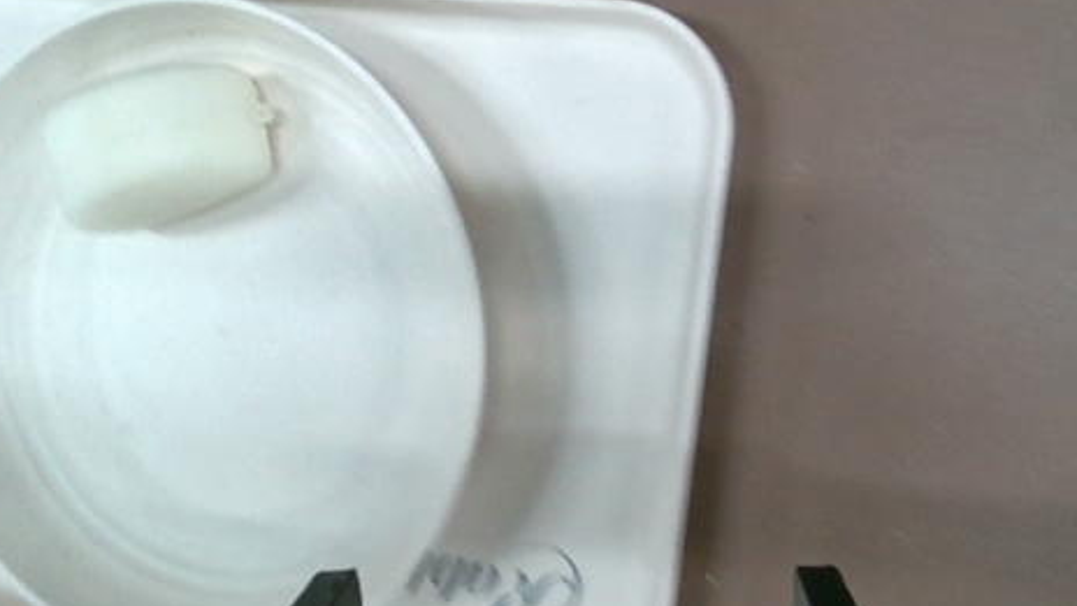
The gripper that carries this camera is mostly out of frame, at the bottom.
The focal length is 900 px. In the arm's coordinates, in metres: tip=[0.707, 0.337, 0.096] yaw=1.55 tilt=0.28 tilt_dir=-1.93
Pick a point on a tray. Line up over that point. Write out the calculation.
Tray: pixel (644, 409)
Spot straight below the gripper: (680, 476)
Gap right in the image ≈ -0.010 m
Gap up in the image ≈ 0.018 m
Image right, in the arm's axes = (cos(yaw), sin(yaw)) = (cos(1.55), sin(1.55)) = (0.021, 1.000)
Image up, in the arm's axes = (-sin(yaw), cos(yaw)) = (-1.000, 0.021)
Move = gap right × image right + gap up × image up = -0.010 × (0.021, 1.000) + 0.018 × (-1.000, 0.021) = (-0.018, -0.010) m
Goal = tip + move = (0.707, 0.337) + (-0.018, -0.010) = (0.689, 0.327) m
Length of the move = √((-0.018)² + (-0.010)²) = 0.021 m
Already lined up (within 0.02 m)? 0.021 ≥ 0.02, so no
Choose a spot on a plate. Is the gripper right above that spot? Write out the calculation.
Plate: pixel (193, 409)
Spot straight below the gripper: (680, 476)
Gap right in the image ≈ -0.159 m
Gap up in the image ≈ 0.014 m
Image right, in the arm's axes = (cos(yaw), sin(yaw)) = (cos(1.55), sin(1.55)) = (0.021, 1.000)
Image up, in the arm's axes = (-sin(yaw), cos(yaw)) = (-1.000, 0.021)
Move = gap right × image right + gap up × image up = -0.159 × (0.021, 1.000) + 0.014 × (-1.000, 0.021) = (-0.017, -0.159) m
Goal = tip + move = (0.707, 0.337) + (-0.017, -0.159) = (0.690, 0.178) m
Length of the move = √((-0.017)² + (-0.159)²) = 0.160 m
Lined up (within 0.02 m)? 0.160 ≥ 0.02, so no
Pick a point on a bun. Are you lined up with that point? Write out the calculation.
Bun: pixel (156, 149)
Spot straight below the gripper: (680, 476)
Gap right in the image ≈ -0.138 m
Gap up in the image ≈ 0.092 m
Image right, in the arm's axes = (cos(yaw), sin(yaw)) = (cos(1.55), sin(1.55)) = (0.021, 1.000)
Image up, in the arm's axes = (-sin(yaw), cos(yaw)) = (-1.000, 0.021)
Move = gap right × image right + gap up × image up = -0.138 × (0.021, 1.000) + 0.092 × (-1.000, 0.021) = (-0.095, -0.136) m
Goal = tip + move = (0.707, 0.337) + (-0.095, -0.136) = (0.612, 0.201) m
Length of the move = √((-0.095)² + (-0.136)²) = 0.166 m
Lined up (within 0.02 m)? 0.166 ≥ 0.02, so no
